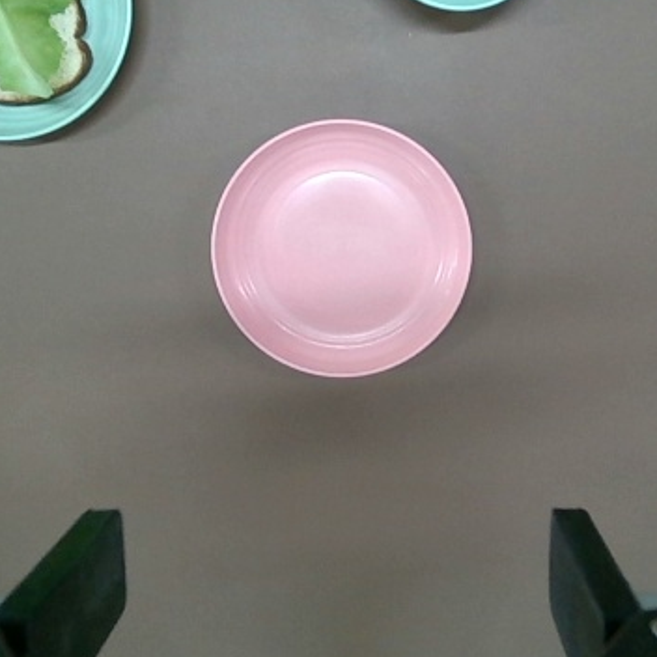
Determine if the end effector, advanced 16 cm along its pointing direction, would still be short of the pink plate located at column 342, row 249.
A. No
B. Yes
B
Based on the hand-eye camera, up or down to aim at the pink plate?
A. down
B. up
B
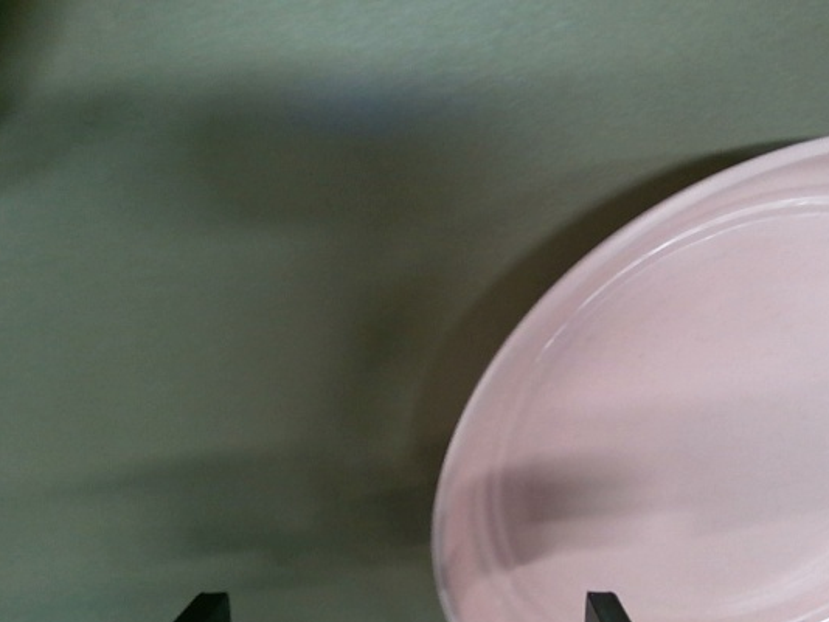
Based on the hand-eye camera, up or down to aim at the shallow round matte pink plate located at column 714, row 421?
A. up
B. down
A
